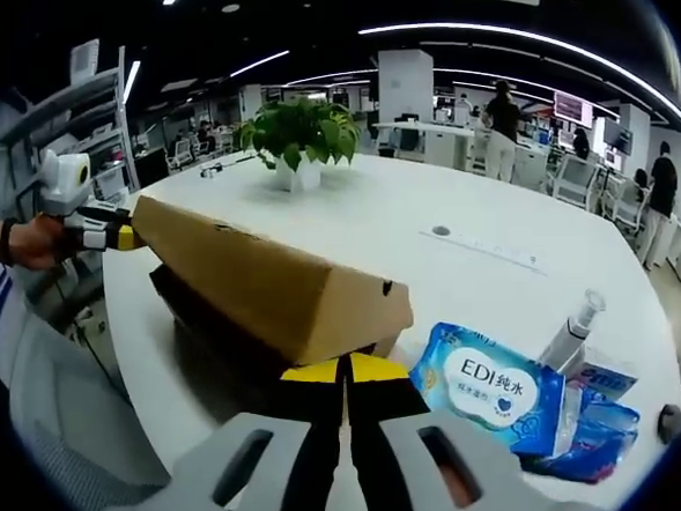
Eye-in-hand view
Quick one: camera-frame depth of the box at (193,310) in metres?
0.22m

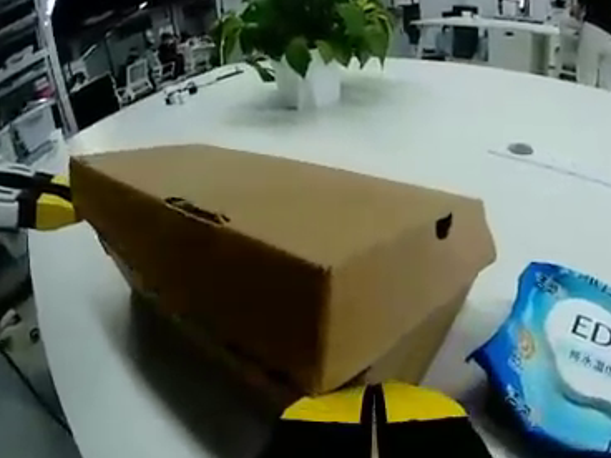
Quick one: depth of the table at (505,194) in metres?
0.34m

